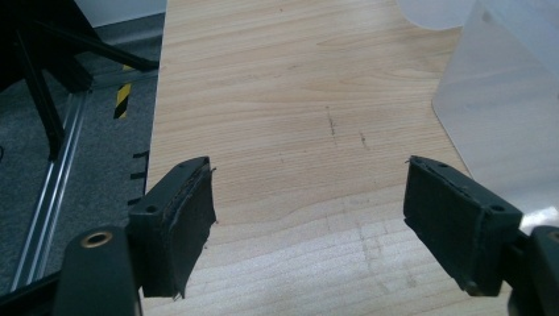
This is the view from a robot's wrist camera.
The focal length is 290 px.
What's the camera's distance to the spot at pixel (78, 127)? Use cm.
Answer:
Roughly 109.3 centimeters.
Of the spot at pixel (277, 299) and the spot at pixel (480, 223), is the latter farther from the camera?
Answer:
No
Can you tell how far the spot at pixel (49, 216) is from the camera? Use cm.
Answer:
Depth: 90.8 centimeters.
Checking: how far is the spot at pixel (418, 161) from my camera right now? Use cm.
Answer:
Approximately 9.6 centimeters.
What depth would a depth sensor at the camera report for the spot at pixel (164, 144)? Use cm.
Answer:
Close to 23.9 centimeters.
How distant is the spot at pixel (418, 161) from the spot at pixel (480, 223)? Use cm.
Answer:
My estimate is 3.1 centimeters.
